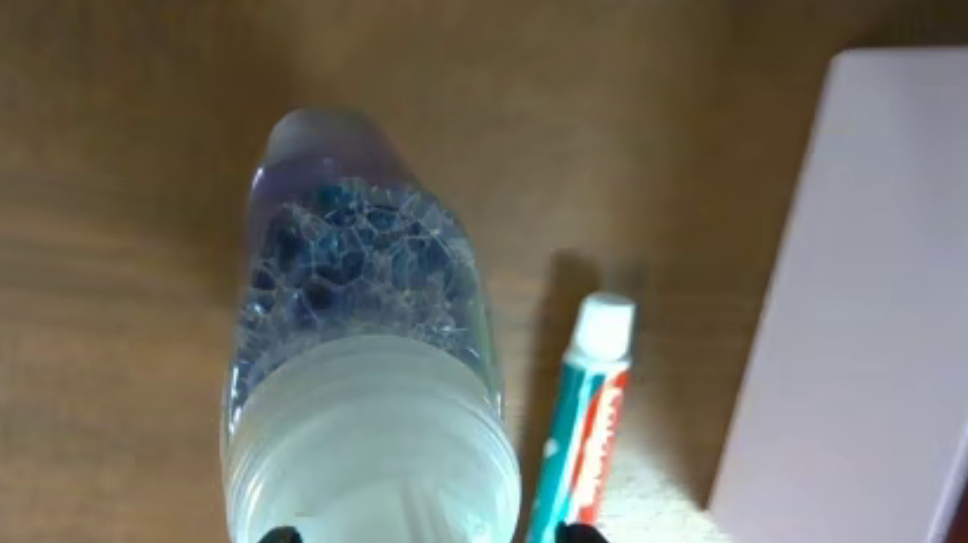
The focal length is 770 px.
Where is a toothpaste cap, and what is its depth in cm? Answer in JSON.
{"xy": [607, 310], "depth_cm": 26.1}
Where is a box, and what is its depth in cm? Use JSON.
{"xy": [952, 485], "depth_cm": 21.7}
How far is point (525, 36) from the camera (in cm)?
24.2
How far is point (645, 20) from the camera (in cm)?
25.2
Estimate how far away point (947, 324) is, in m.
0.222
